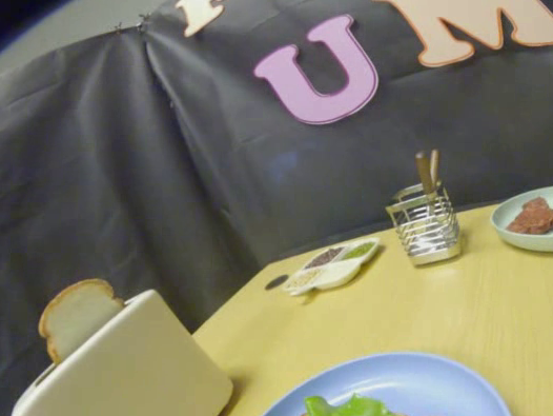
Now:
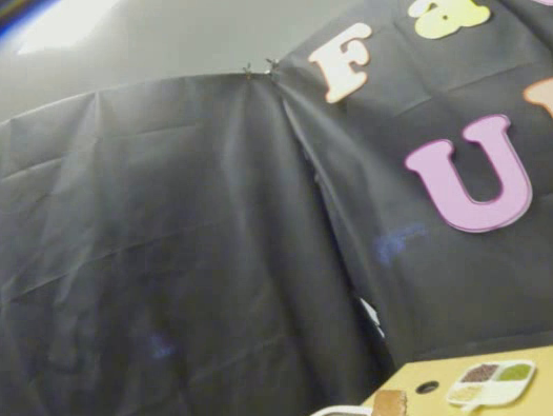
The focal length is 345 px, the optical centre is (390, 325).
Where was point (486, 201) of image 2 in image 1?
[332, 93]
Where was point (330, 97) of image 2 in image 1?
[188, 31]
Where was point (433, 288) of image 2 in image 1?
[286, 187]
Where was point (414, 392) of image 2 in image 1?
[262, 288]
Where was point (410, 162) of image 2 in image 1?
[258, 70]
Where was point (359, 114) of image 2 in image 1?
[212, 39]
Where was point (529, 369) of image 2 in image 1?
[372, 245]
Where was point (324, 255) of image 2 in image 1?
[175, 172]
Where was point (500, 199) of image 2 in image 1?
[347, 88]
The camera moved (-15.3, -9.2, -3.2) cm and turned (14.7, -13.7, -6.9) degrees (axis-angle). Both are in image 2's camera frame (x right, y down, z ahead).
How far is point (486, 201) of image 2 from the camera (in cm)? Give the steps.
In image 1: (332, 93)
Lens distortion: too large to triangulate
Depth by eye ≈ 82.2 cm
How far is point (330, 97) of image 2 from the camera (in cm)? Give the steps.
In image 1: (188, 31)
Lens distortion: too large to triangulate
Depth by eye ≈ 91.8 cm
